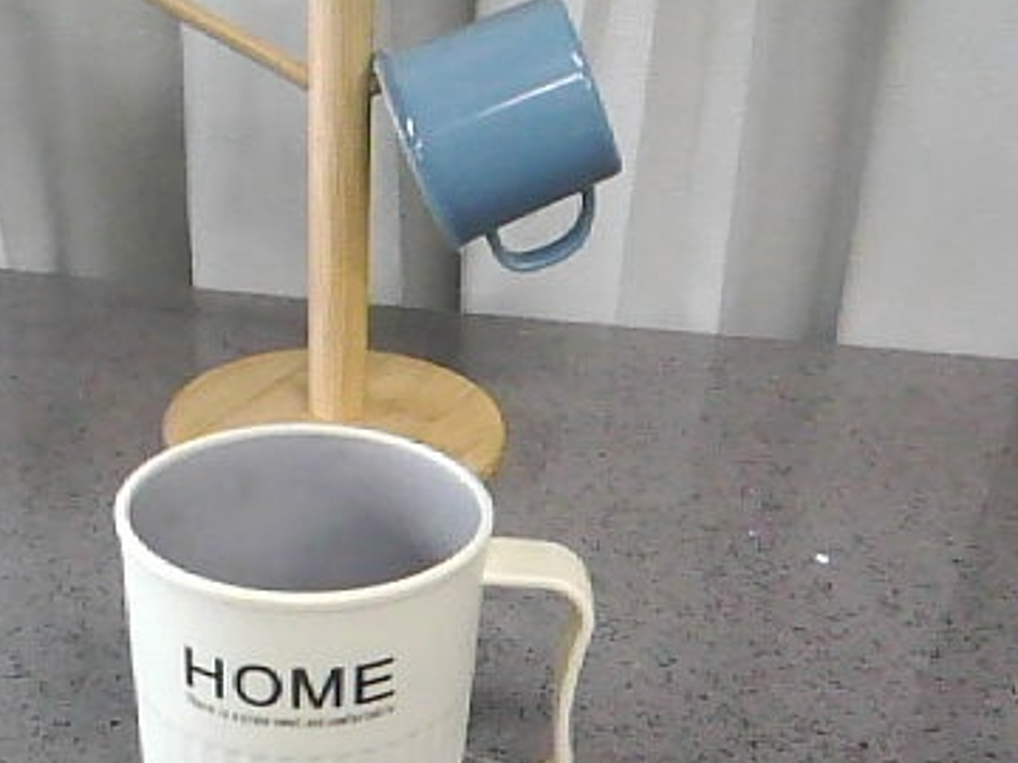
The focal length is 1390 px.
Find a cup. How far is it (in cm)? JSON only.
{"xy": [306, 563], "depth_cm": 36.1}
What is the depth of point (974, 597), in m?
0.486
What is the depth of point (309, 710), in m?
0.292
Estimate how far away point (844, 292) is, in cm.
67.1
